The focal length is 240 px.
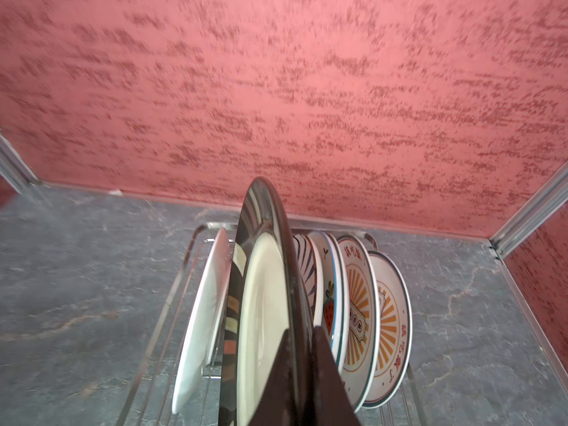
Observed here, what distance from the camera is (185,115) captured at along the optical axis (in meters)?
0.463

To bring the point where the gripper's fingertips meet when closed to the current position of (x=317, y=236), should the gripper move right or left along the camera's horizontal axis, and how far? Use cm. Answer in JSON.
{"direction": "right", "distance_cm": 4.0}

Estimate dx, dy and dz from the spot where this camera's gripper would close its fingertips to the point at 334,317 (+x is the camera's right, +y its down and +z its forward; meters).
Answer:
(0.043, 0.044, 0.130)

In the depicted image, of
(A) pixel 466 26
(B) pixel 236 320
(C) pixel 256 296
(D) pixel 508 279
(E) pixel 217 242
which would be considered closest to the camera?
(C) pixel 256 296

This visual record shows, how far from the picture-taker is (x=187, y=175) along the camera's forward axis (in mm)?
576

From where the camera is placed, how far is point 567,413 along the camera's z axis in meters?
0.340

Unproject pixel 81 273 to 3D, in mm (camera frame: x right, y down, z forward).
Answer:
(-375, 105, 475)

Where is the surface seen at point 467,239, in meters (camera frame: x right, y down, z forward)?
(0.440, 0.060, 0.548)

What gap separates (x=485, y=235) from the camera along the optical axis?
22.70 inches

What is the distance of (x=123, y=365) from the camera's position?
1.239 feet

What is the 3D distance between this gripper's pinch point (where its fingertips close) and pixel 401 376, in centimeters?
21.5

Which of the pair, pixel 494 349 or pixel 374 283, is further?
pixel 494 349

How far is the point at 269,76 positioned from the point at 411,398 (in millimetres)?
517

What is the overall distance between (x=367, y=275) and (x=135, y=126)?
0.512 m

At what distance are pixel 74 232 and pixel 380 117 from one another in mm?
652

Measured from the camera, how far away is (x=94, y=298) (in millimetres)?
443

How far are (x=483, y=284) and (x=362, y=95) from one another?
0.437m

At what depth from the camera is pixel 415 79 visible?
0.360m

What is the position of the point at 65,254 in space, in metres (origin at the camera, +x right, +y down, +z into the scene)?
(-0.426, 0.075, 0.500)

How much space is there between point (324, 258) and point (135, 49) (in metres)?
0.428

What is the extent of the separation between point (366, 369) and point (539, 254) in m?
0.546

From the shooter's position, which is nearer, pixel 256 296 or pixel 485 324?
pixel 256 296

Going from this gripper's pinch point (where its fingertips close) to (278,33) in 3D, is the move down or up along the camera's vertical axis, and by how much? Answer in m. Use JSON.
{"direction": "up", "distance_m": 0.295}

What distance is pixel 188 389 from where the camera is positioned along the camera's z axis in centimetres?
24.8

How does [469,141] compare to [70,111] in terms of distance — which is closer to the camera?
[469,141]

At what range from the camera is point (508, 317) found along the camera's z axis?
431 millimetres

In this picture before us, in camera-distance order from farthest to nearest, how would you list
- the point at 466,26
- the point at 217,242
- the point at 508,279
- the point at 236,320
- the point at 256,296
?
1. the point at 508,279
2. the point at 466,26
3. the point at 217,242
4. the point at 236,320
5. the point at 256,296
